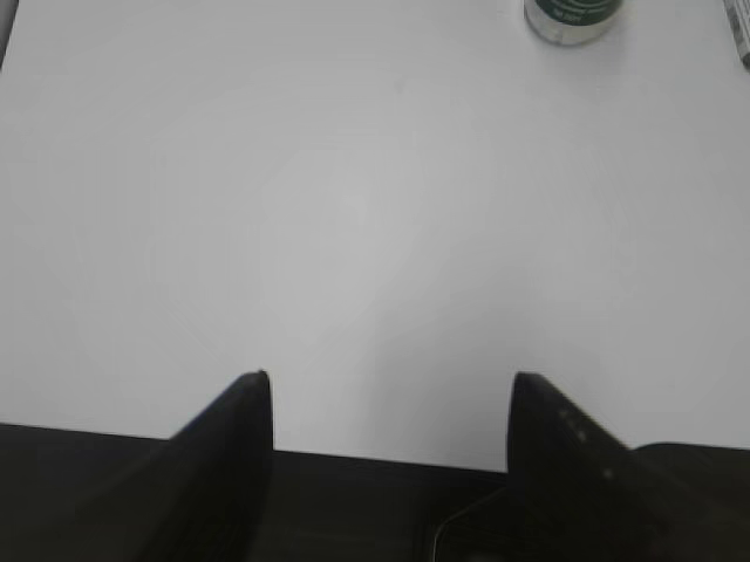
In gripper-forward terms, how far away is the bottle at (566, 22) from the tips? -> Approx. 28.4 cm.
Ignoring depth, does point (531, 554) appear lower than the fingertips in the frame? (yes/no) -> Yes.
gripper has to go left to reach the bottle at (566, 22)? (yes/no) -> no
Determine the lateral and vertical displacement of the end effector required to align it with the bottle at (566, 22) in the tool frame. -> Right: 11.2 cm; up: 8.5 cm.
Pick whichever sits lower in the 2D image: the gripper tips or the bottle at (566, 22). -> The gripper tips.
